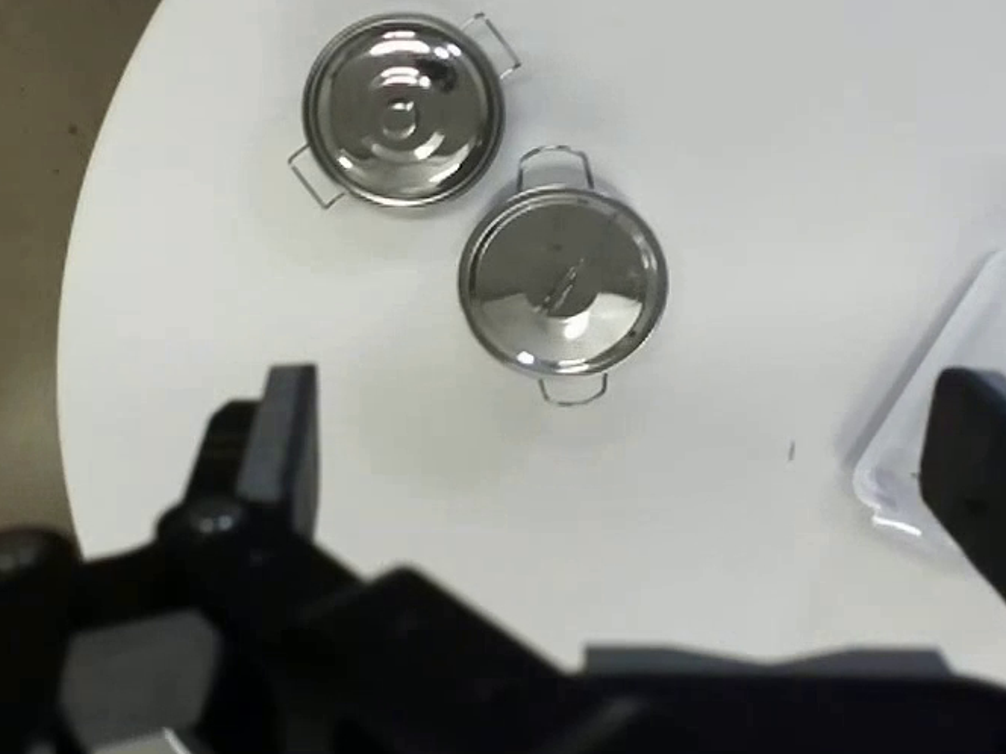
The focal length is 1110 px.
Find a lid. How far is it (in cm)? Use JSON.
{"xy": [403, 87], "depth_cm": 54.6}
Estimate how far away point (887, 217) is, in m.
0.575
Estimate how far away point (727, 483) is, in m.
0.629
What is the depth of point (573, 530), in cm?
65.0
